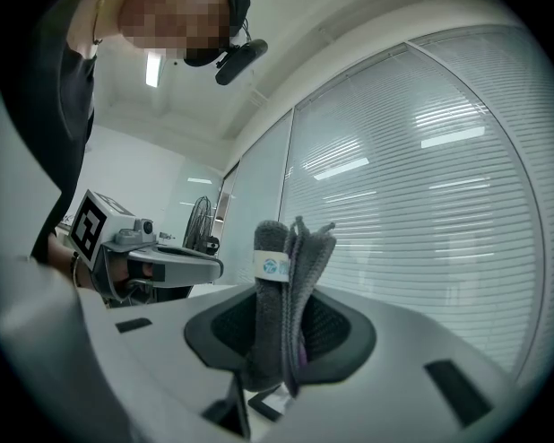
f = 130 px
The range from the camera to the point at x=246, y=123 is two hundred nineteen centimetres.
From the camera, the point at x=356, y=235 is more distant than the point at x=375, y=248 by six centimetres.
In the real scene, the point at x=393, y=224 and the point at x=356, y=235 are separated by thirteen centimetres, point to point.
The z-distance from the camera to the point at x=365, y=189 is forty-three centimetres.
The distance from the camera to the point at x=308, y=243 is nine centimetres.
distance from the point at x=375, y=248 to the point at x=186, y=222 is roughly two hundred twelve centimetres
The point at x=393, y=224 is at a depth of thirty-four centimetres.
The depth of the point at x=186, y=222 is one hundred seventy-five centimetres.
